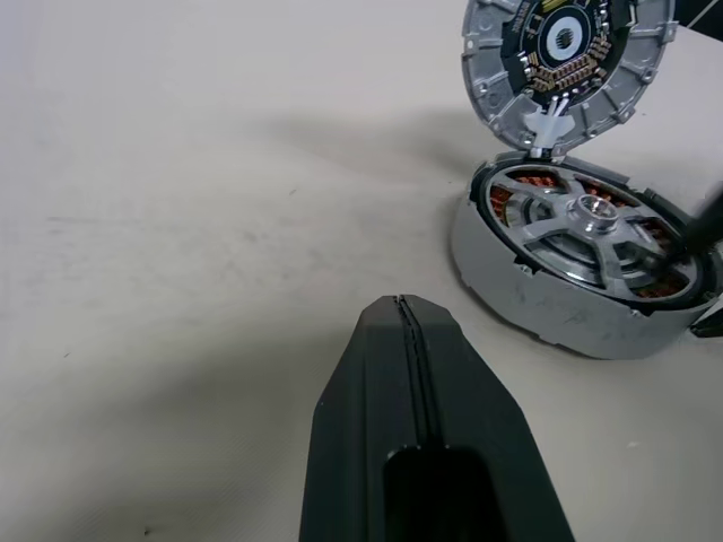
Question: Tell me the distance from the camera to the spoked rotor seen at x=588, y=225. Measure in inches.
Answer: 6.4

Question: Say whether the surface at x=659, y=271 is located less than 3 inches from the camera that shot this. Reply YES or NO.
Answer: NO

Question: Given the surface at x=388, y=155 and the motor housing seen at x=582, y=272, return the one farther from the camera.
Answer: surface at x=388, y=155

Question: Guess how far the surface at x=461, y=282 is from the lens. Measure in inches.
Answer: 7.1

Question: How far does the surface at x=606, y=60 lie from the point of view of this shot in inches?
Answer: 7.0

